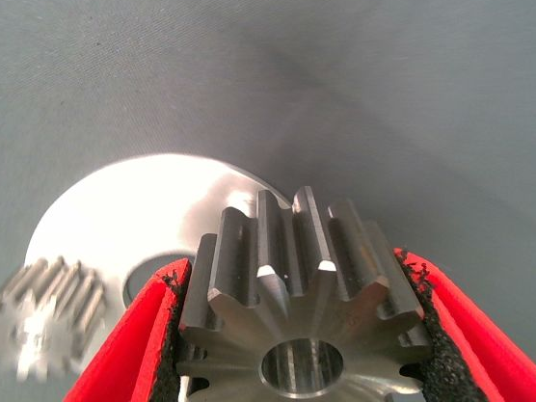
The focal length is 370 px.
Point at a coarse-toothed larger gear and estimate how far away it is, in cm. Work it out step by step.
Pixel: (304, 309)
Endpoints: (187, 294), (414, 294)
Size in pixels = 414 - 187 = 227 px
Physical size ~ 4.5 cm
Distance from the camera = focal length * physical size / size in pixels = 370 * 4.5 / 227 = 7.3 cm
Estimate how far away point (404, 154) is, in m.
0.165
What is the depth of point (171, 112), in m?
0.151
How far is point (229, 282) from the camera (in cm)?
6.9
